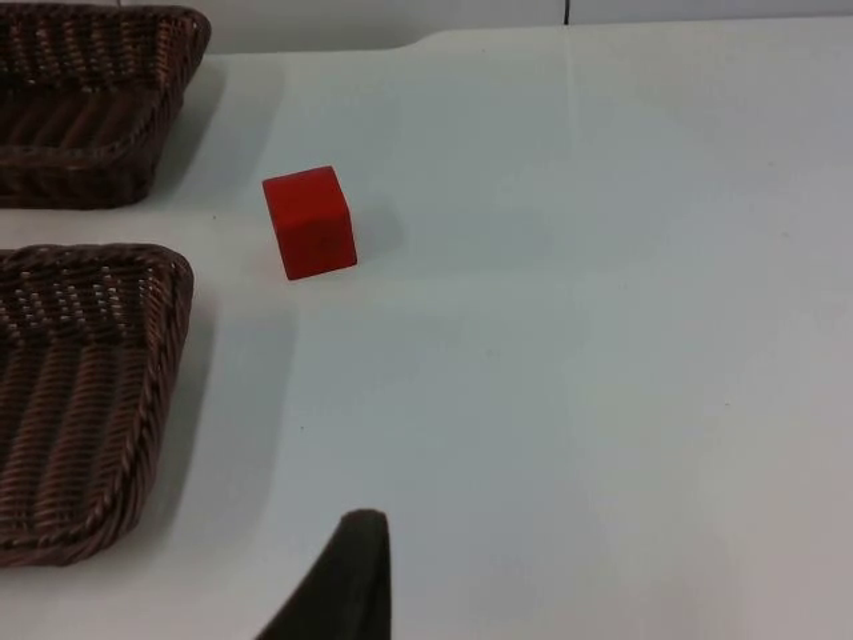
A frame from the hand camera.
<question>Suppose the robot wants the wicker basket at <93, 316> to leave its view as fast as possible. Should it rotate the camera right or left?</question>
<answer>right</answer>
<question>If a hand at the photo's centre retreats from the wicker basket at <93, 316>, does it go left or right?</question>
<answer>right</answer>
